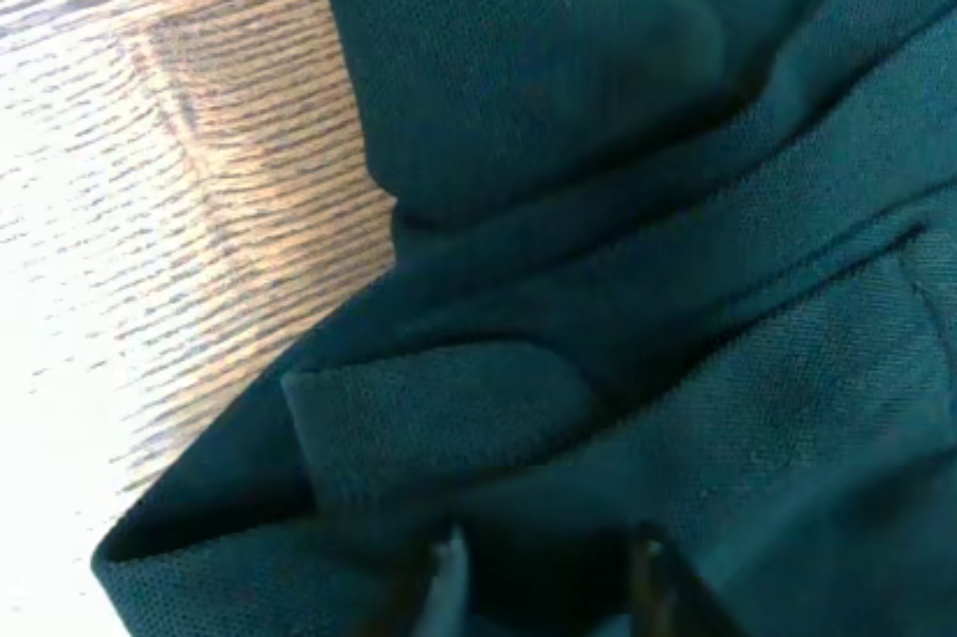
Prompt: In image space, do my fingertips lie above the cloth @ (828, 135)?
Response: no

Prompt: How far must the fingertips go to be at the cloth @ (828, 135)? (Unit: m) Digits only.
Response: 0.077

